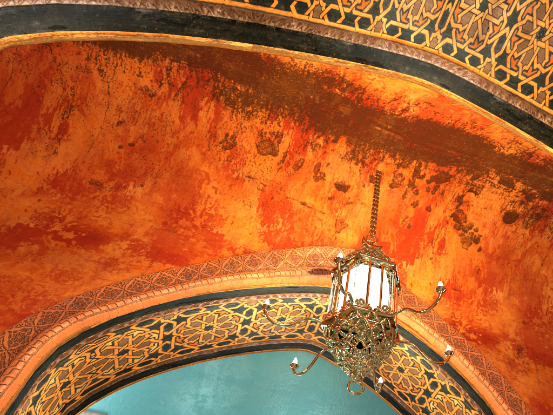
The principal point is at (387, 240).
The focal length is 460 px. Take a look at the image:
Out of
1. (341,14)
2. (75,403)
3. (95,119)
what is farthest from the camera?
(95,119)

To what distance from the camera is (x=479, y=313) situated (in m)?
4.71

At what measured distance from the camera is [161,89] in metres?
4.07

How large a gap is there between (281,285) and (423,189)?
167cm

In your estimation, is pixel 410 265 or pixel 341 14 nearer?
pixel 341 14

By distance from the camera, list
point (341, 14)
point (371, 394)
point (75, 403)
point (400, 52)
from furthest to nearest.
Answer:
point (371, 394), point (75, 403), point (400, 52), point (341, 14)

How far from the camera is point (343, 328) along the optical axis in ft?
9.38

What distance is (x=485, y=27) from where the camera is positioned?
283 centimetres

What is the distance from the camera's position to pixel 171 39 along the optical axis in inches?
91.0

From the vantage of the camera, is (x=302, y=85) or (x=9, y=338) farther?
(x=302, y=85)

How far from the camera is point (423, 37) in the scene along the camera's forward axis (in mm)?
2897

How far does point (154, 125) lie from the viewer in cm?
418

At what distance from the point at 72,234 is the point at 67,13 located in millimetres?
2339

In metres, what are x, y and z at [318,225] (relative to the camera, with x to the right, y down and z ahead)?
(-0.67, -0.15, 4.49)

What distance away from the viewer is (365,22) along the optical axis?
273 centimetres

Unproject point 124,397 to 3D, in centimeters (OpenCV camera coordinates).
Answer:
(-335, 202, 592)

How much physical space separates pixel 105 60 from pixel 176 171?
3.49ft

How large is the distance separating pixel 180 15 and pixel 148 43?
1.86m

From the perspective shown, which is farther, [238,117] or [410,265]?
[410,265]

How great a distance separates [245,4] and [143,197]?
2.39 meters

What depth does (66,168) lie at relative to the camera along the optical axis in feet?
13.1

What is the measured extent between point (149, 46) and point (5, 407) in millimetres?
2817

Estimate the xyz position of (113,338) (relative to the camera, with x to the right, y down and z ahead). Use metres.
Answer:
(-2.12, 0.76, 3.58)
